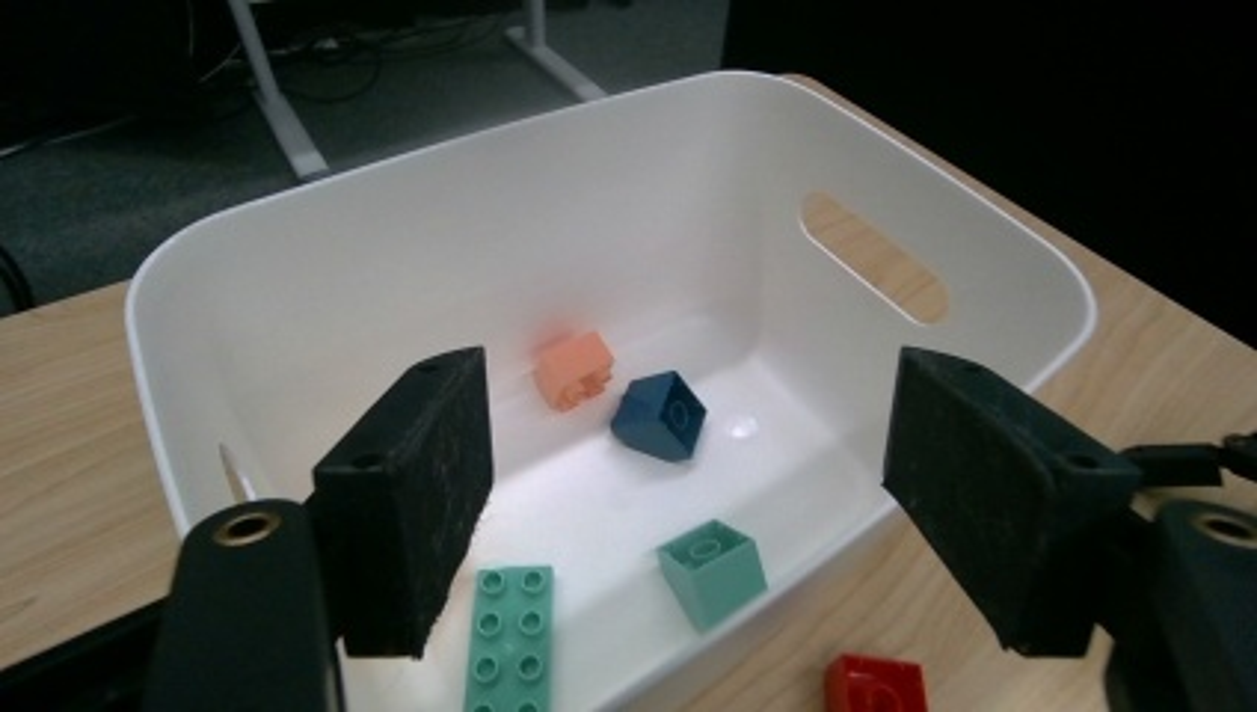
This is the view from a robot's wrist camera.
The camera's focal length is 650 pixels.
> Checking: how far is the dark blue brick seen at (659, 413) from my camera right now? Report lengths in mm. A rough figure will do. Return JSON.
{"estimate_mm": 296}
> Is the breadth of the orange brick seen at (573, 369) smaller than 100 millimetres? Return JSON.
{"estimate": true}
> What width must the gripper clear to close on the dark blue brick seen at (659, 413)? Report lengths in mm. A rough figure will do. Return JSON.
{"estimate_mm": 41}
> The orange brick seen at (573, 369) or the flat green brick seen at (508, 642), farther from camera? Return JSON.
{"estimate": "orange brick"}
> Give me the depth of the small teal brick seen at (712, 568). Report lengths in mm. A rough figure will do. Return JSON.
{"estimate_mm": 256}
